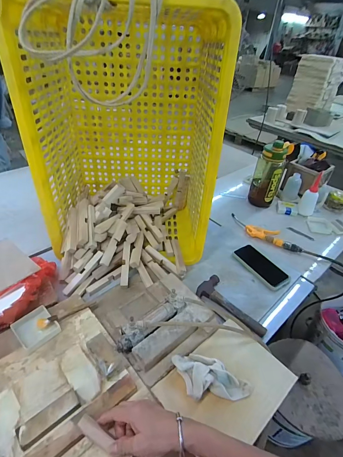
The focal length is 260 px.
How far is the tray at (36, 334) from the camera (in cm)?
53.7
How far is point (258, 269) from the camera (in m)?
0.763
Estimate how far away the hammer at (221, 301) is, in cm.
65.2
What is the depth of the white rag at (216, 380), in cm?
48.8
